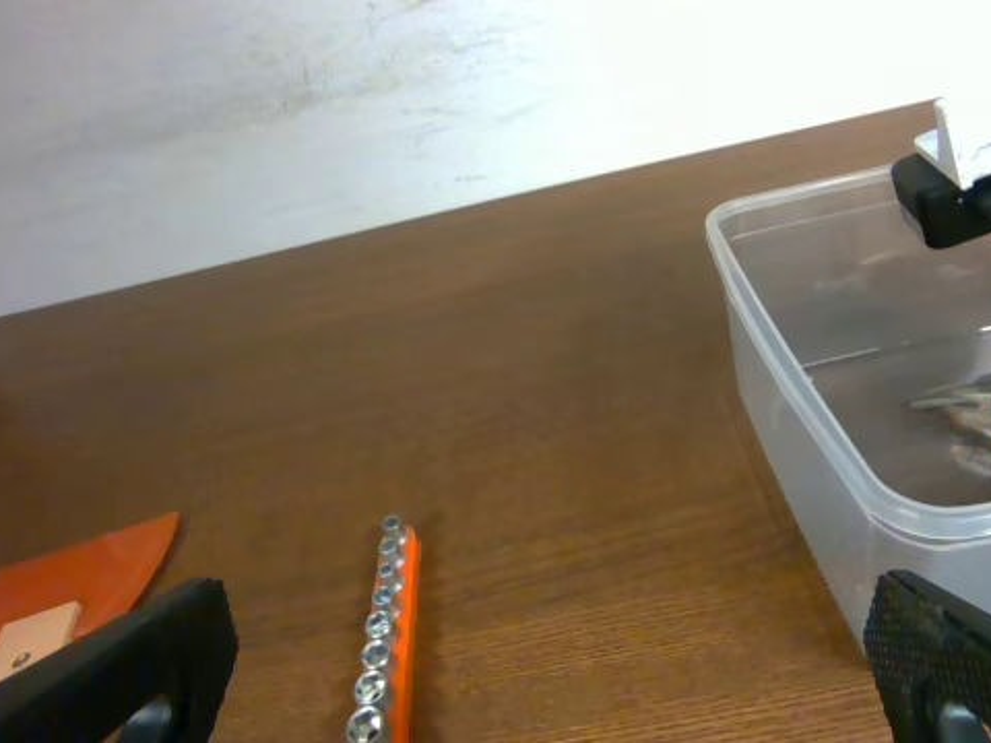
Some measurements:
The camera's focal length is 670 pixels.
remaining TCP advance to the container at pixel column 872, row 318 - 242 millimeters
the container at pixel column 872, row 318 sideways distance from gripper - 158 millimeters to the right
